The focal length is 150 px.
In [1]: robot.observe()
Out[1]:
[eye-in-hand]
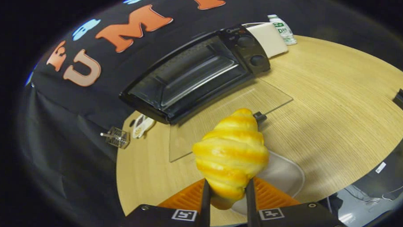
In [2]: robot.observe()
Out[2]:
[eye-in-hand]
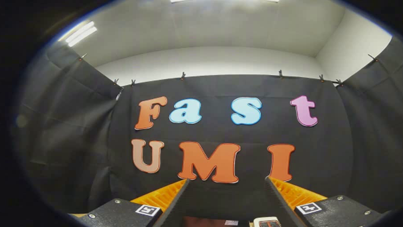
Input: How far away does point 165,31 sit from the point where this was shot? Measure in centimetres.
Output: 171.5 centimetres
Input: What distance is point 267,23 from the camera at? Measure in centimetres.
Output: 140.1 centimetres
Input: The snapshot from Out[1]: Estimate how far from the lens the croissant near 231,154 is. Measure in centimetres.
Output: 11.0 centimetres
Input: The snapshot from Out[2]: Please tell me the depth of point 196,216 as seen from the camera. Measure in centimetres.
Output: 56.1 centimetres
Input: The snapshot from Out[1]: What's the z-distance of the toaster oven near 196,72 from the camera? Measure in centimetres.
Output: 41.5 centimetres
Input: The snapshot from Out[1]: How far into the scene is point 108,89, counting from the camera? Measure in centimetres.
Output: 69.8 centimetres
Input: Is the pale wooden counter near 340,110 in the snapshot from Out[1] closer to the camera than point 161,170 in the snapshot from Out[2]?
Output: Yes
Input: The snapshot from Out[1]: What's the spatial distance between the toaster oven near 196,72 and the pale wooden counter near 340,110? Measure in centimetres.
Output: 37.6 centimetres
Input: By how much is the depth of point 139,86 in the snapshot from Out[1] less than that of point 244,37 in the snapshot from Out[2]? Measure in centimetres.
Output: 139.9 centimetres
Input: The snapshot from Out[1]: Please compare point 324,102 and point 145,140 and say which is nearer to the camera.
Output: Point 324,102
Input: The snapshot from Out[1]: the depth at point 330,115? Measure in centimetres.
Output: 17.5 centimetres
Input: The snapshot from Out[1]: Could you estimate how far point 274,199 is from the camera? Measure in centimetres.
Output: 7.6 centimetres
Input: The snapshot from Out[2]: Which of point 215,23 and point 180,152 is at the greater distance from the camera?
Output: Point 215,23
